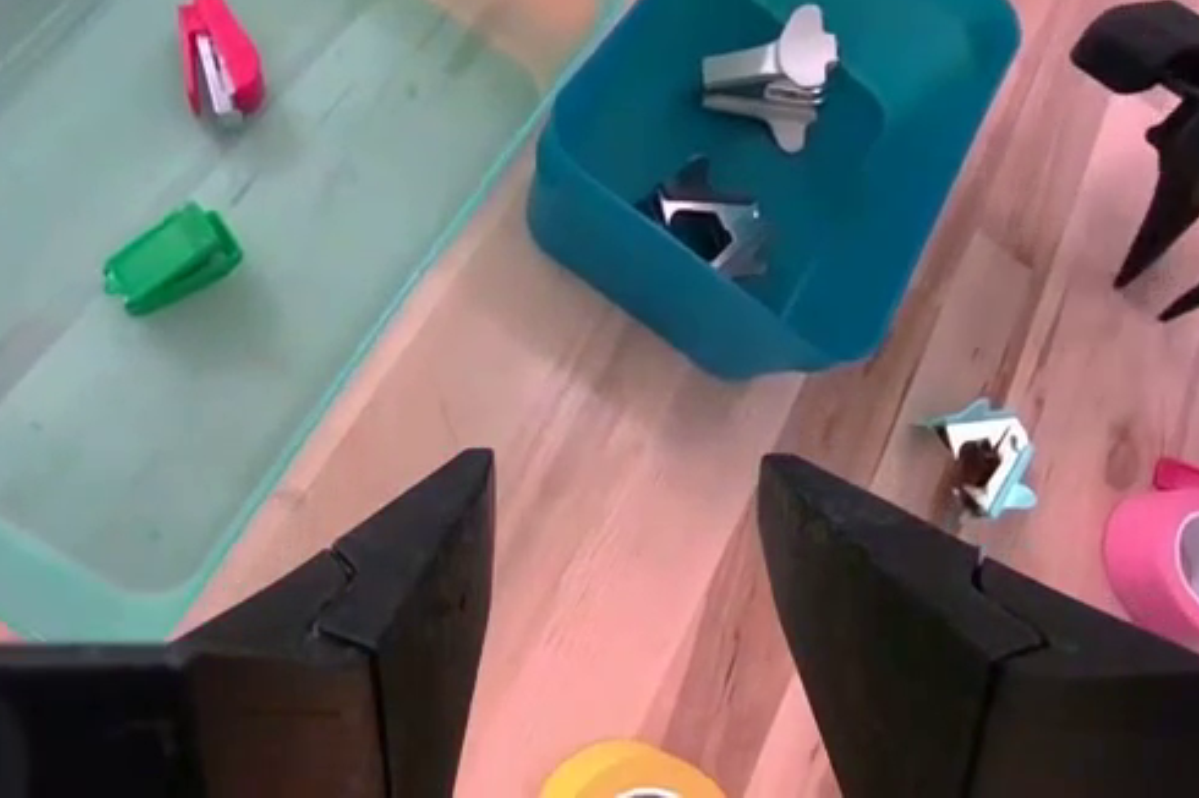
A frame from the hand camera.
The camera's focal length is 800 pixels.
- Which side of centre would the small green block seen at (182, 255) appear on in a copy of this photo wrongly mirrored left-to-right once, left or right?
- right
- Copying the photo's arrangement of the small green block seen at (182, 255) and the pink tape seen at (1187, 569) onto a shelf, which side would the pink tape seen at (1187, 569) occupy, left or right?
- right
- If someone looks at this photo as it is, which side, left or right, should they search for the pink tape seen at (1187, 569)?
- right
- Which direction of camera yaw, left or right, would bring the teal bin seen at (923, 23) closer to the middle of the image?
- right
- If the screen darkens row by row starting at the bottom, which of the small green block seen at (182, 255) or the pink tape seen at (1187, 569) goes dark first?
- the pink tape
